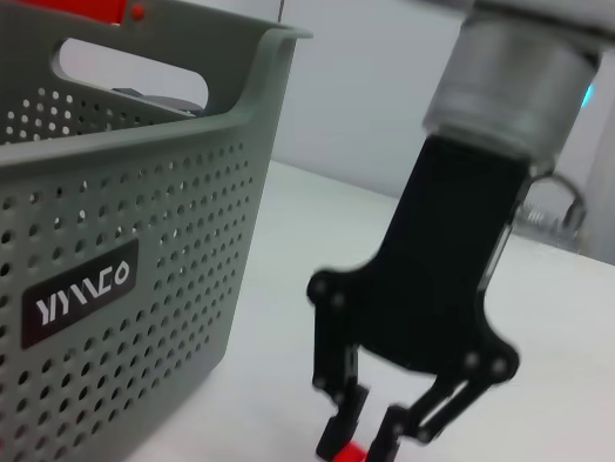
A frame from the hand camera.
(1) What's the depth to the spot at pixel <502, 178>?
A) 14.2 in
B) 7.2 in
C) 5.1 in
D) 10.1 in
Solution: D
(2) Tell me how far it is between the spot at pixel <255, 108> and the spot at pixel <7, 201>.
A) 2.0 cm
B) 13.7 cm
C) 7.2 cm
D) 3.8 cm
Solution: B
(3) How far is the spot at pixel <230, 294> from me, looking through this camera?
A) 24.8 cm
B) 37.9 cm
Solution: B
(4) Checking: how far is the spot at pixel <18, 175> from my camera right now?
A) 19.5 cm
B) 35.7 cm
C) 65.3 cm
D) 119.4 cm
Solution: A
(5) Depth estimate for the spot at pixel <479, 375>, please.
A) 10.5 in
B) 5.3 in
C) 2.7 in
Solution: A
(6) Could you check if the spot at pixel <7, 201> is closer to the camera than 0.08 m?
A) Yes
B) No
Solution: B
